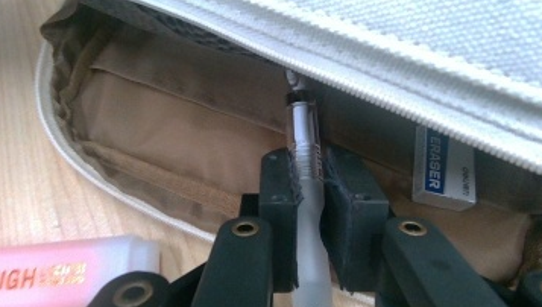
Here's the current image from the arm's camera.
Input: what is distance of the surface at <519, 251> to the camera
Output: Along the camera's viewing axis, the surface at <519, 251> is 4.3 inches out.
Input: I need the actual distance from the surface at <161, 108> to the surface at <519, 251>, not the on-screen one.
Output: The distance from the surface at <161, 108> to the surface at <519, 251> is 5.9 inches.
Input: Taking 10 inches as the threshold, is the surface at <269, 90> beyond it from the camera?
Output: nope
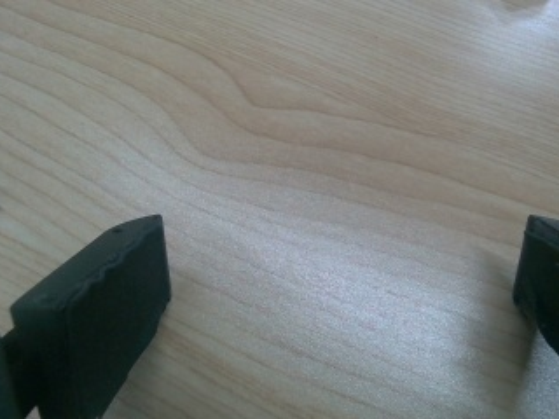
Input: what is distance of the surface at <184, 255> to the camera
Output: Along the camera's viewing axis, the surface at <184, 255> is 4.1 inches out.
Input: I need the actual distance from the surface at <184, 255> to the surface at <449, 133>, not the on-screen one.
Output: The distance from the surface at <184, 255> to the surface at <449, 133> is 3.5 inches.
Input: Taking 12 inches as the threshold, is the surface at <60, 44> beyond it from the camera?
Output: nope
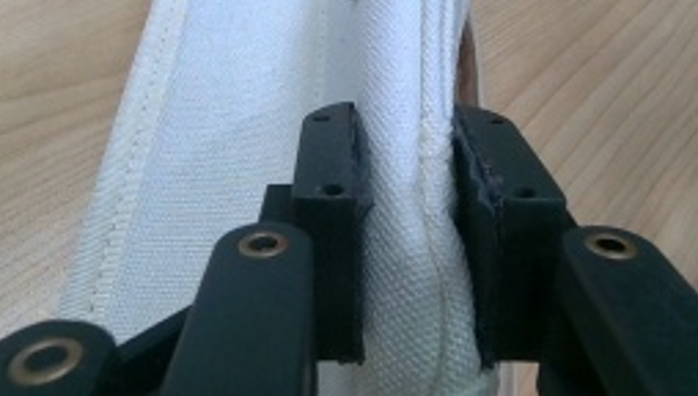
Input: what is distance of the surface at <564, 26> to the camera
Output: Along the camera's viewing axis, the surface at <564, 26> is 10.4 inches out.
Input: I need the actual distance from the surface at <627, 265> to the surface at <498, 155>, not the on-screen one.
Output: The distance from the surface at <627, 265> to the surface at <498, 155> is 1.1 inches.
Input: Taking 3 inches as the threshold, is the surface at <419, 309> beyond it from the camera?
Output: yep
